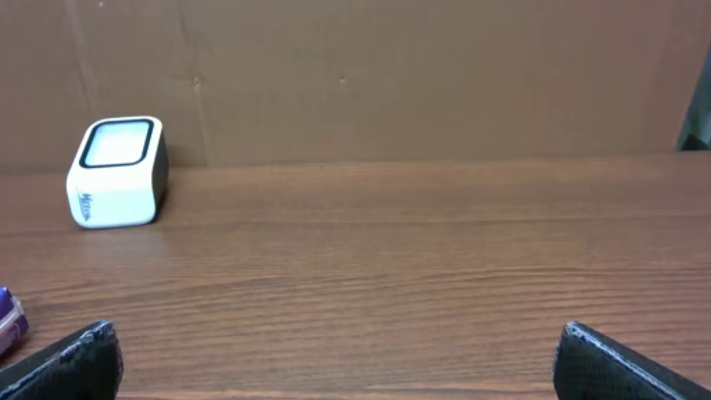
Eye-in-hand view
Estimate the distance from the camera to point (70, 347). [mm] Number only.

78

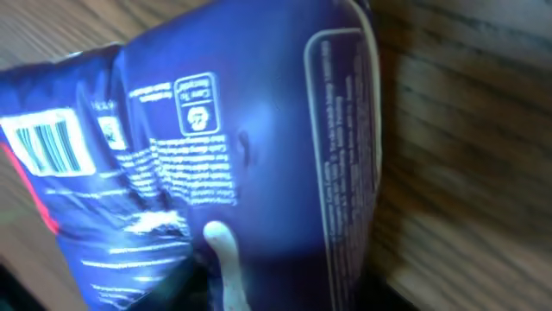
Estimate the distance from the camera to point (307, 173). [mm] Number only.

63

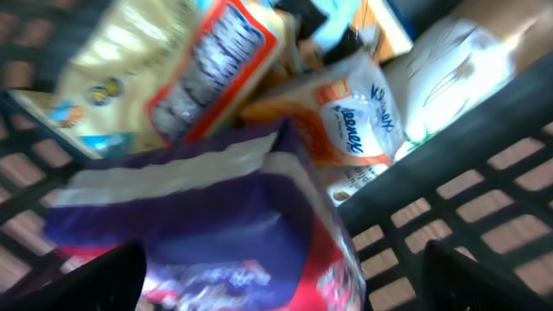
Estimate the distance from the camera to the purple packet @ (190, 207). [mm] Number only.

105

